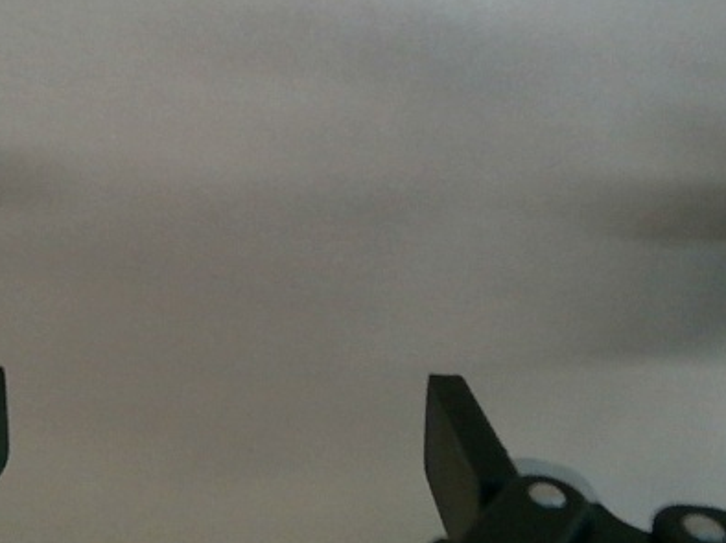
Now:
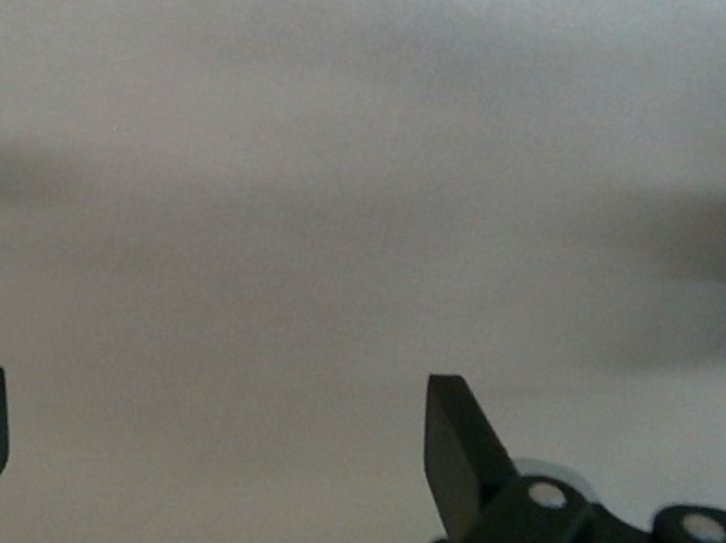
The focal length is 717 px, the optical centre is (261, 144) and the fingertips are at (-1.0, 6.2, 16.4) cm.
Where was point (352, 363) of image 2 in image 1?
[349, 360]
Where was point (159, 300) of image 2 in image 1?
[157, 301]
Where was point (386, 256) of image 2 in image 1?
[377, 255]
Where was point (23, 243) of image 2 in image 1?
[22, 247]
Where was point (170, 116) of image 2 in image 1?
[166, 124]
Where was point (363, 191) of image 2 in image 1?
[353, 193]
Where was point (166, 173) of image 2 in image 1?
[163, 178]
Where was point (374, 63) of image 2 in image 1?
[361, 71]
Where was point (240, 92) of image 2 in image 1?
[233, 101]
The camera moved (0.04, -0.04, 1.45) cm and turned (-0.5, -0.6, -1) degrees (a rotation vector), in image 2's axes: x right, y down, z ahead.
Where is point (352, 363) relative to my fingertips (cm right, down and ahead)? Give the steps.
In image 1: (349, 360)
Lens distortion: small
With the camera's turn undone = (349, 360) rotated by (0.5, 0.6, 1) degrees = (353, 355)
Disparity in y = 355 - 363 = -8 px, too small to triangulate
Depth by eye ~ 38.9 cm
Right of the camera = (x - centre x) * depth / focal length = (352 - 261) * 38.9 / 717 = 4.9 cm
Down from the camera = (y - centre y) * depth / focal length = (363 - 144) * 38.9 / 717 = 11.9 cm
From the fingertips = (right, down, depth) - fingertips = (4.9, 11.9, 38.9) - (-1.0, 6.2, 16.4) = (5.9, 5.7, 22.5) cm
If I closed now, would that point be between the fingertips? no
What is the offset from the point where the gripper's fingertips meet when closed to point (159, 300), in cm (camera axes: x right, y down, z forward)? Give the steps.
In image 1: (157, 301)
Lens distortion: small
With the camera's turn undone = (157, 301) rotated by (0.5, 0.6, 1) degrees = (162, 292)
Disparity in y = 292 - 300 = -8 px, too small to triangulate
Depth by eye ~ 34.5 cm
Right of the camera = (x - centre x) * depth / focal length = (159 - 261) * 34.5 / 717 = -4.9 cm
Down from the camera = (y - centre y) * depth / focal length = (300 - 144) * 34.5 / 717 = 7.5 cm
From the fingertips = (right, down, depth) - fingertips = (-4.9, 7.5, 34.5) - (-1.0, 6.2, 16.4) = (-3.9, 1.3, 18.1) cm
If I closed now, would that point be between the fingertips? no
